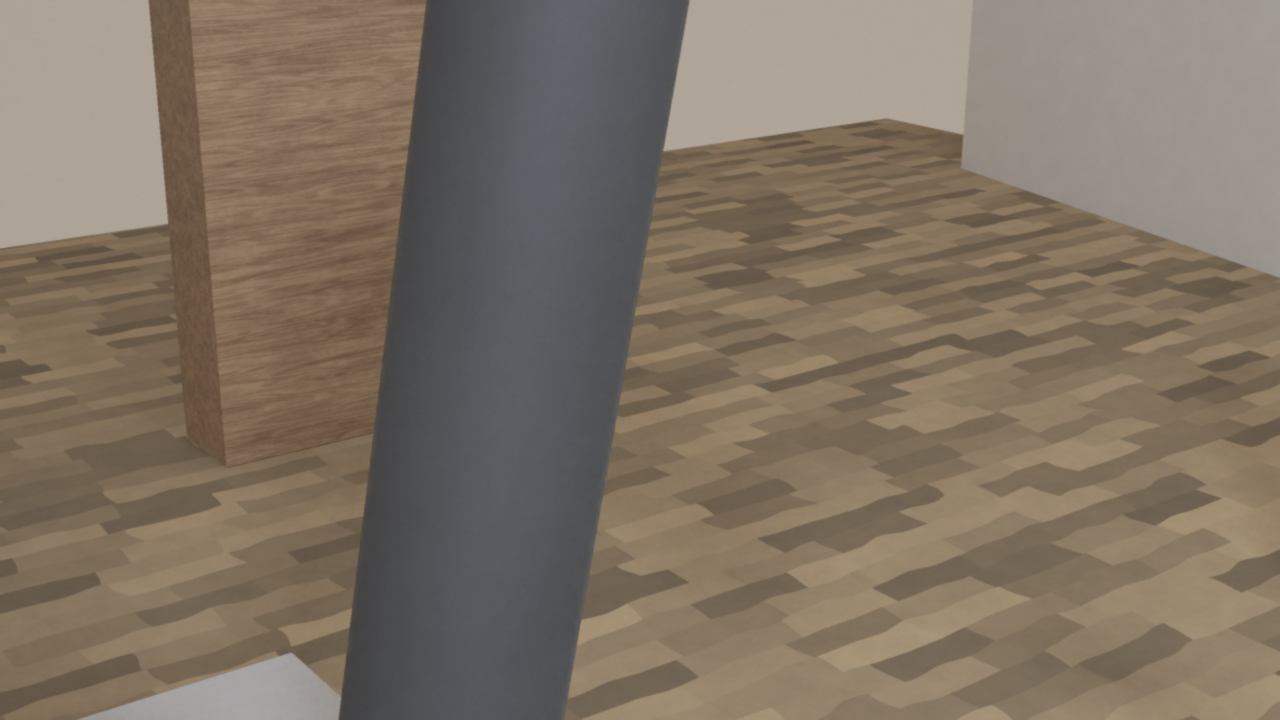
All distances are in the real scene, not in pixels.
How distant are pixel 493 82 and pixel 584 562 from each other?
0.472 feet

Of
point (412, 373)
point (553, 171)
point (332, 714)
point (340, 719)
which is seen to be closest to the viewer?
point (553, 171)

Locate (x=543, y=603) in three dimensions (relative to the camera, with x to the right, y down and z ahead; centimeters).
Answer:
(-2.7, 6.8, 46.3)

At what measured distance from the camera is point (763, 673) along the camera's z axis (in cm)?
236.6

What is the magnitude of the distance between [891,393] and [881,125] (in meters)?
3.02

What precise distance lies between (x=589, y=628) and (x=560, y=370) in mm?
2093

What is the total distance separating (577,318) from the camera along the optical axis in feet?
1.42

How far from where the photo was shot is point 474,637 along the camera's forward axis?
0.46 meters

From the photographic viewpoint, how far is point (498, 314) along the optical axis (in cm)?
42.8

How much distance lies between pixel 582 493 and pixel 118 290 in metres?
3.93

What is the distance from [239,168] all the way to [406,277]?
2587 mm

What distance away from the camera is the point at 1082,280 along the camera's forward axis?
4306mm

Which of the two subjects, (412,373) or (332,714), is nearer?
(412,373)

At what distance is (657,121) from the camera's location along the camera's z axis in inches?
16.90

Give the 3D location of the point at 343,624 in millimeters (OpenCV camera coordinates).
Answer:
(-448, 399, 2497)

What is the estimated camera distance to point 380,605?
1.533 ft

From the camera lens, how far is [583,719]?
2.25 m

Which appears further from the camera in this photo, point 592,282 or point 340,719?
point 340,719

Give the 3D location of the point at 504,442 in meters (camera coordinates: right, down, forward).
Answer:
(-0.036, 0.022, 0.440)

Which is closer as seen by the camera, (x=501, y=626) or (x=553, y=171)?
(x=553, y=171)

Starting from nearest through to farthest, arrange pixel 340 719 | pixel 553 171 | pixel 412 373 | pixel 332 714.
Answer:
pixel 553 171 → pixel 412 373 → pixel 340 719 → pixel 332 714

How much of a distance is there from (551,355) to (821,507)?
2523 mm

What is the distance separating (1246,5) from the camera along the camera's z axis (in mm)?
4330
